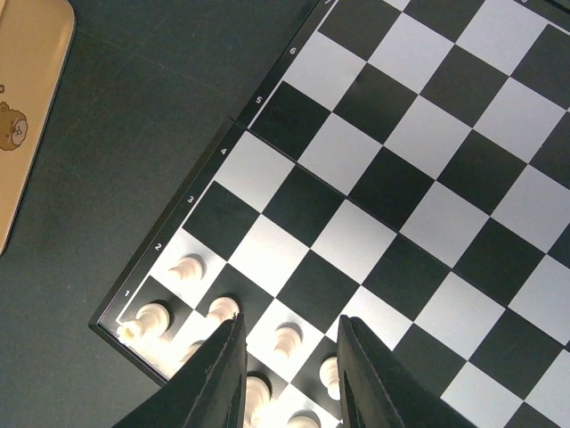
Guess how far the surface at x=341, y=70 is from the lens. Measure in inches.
7.1 inches, roughly.
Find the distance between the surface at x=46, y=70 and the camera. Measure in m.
The depth is 0.207 metres.
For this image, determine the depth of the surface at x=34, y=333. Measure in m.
Estimated at 0.214 metres.
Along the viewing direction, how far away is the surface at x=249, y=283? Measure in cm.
About 18.3 centimetres.
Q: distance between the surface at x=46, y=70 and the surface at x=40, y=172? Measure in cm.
Looks like 6.1 centimetres.
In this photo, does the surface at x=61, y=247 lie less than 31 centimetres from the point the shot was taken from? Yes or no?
Yes.
